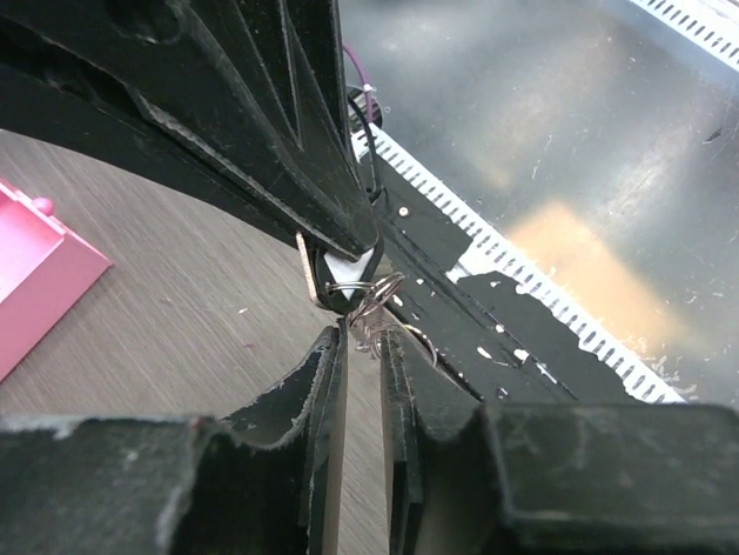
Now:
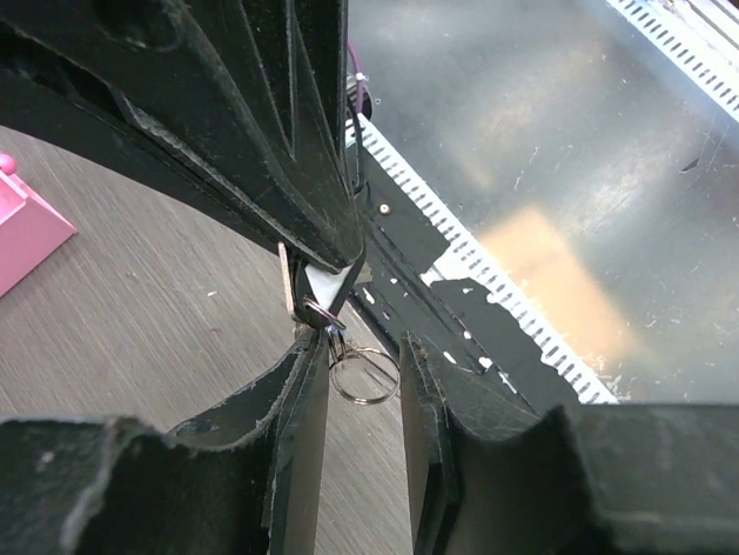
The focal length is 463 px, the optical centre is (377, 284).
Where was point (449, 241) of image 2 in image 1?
[471, 237]
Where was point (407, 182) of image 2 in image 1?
[423, 184]
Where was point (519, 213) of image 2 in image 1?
[540, 202]
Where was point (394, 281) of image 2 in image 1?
[420, 282]
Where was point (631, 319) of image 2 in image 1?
[669, 297]
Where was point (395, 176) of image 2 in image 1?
[411, 179]
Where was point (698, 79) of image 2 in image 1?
[711, 48]
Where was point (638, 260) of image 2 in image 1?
[670, 236]
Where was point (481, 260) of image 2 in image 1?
[506, 252]
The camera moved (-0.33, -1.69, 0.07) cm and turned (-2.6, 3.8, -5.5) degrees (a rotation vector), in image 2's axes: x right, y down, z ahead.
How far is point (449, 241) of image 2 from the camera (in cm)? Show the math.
Same point in image 1: (471, 237)
Lens distortion: small
With the camera's turn undone = (471, 237) rotated by (2.6, -3.8, 5.5) degrees = (445, 224)
Parallax in y = 224 - 241 = -17 px
Pixels from centre = 224 - 284 = -60 px
Depth = (focal length * move down - pixels from centre * move ahead) / parallax = (463 * (-1.69) - (-60) * 0.07) / (-17) = (-782.47 - (-4.2)) / (-17) = -778.27 / (-17) = 45.8 cm
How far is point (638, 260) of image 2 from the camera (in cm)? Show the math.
Same point in image 1: (670, 236)
Lens distortion: small
With the camera's turn undone = (670, 236) rotated by (2.6, -3.8, 5.5) degrees = (634, 243)
Parallax in y = 243 - 260 = -17 px
Pixels from centre = 243 - 284 = -41 px
Depth = (focal length * move down - pixels from centre * move ahead) / parallax = (463 * (-1.69) - (-41) * 0.07) / (-17) = (-782.47 - (-2.87)) / (-17) = -779.6 / (-17) = 45.9 cm
